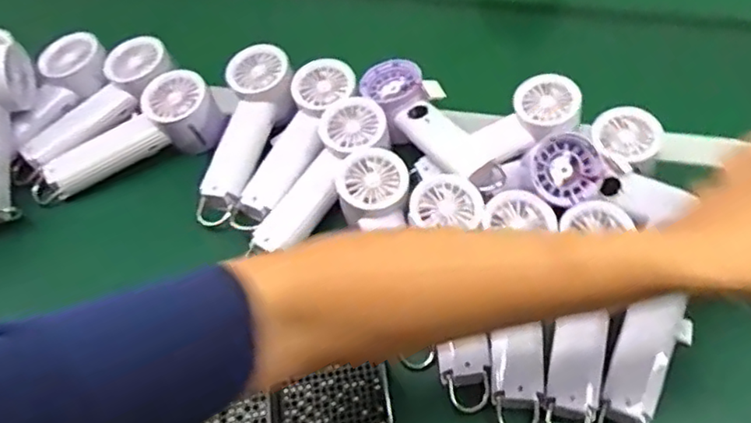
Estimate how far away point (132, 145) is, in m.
0.589
